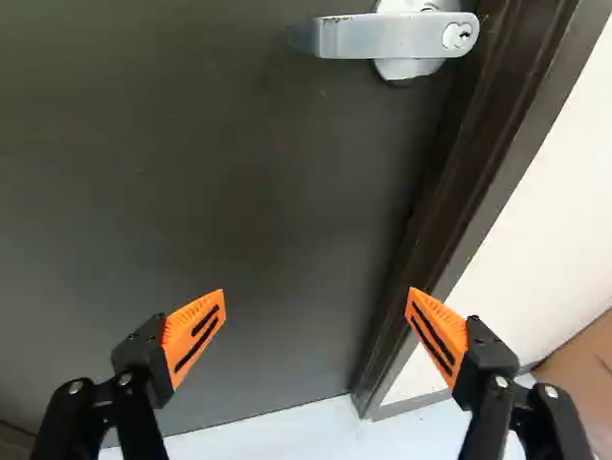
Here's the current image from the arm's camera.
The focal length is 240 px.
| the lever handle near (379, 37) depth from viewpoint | 168 mm |
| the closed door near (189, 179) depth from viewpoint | 262 mm |
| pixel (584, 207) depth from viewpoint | 343 mm |
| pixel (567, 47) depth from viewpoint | 176 mm |
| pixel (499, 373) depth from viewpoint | 107 mm |
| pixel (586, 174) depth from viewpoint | 298 mm |
